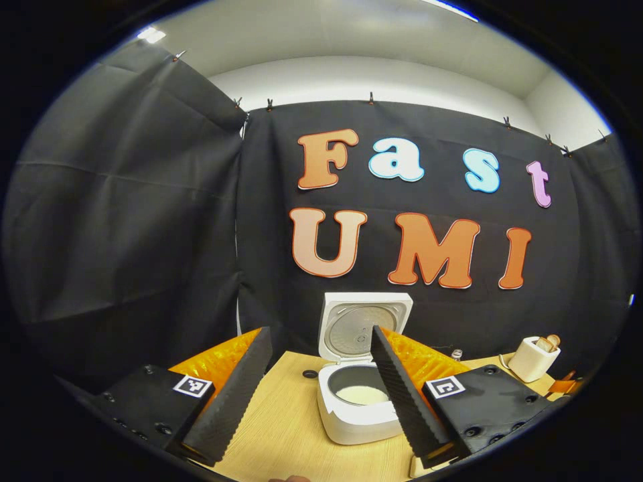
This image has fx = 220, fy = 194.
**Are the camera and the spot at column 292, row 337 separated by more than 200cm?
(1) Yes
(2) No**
(2)

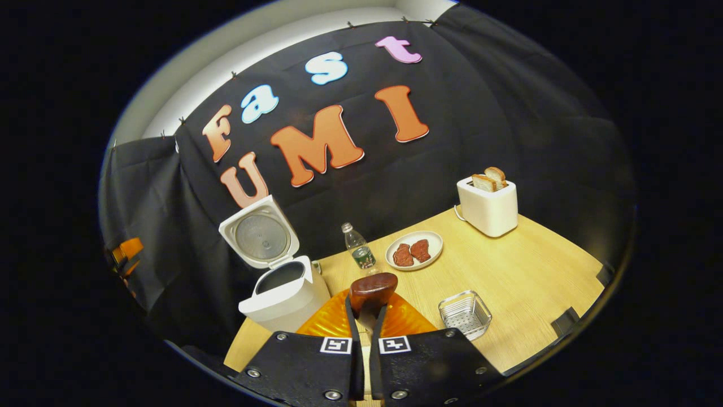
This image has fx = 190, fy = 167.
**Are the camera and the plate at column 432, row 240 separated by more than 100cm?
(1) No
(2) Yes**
(1)

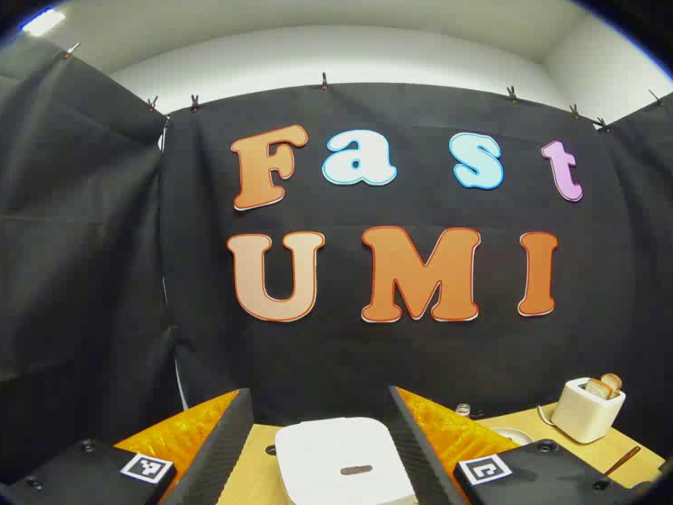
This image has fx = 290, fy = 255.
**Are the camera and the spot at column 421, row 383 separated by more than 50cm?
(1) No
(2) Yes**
(2)

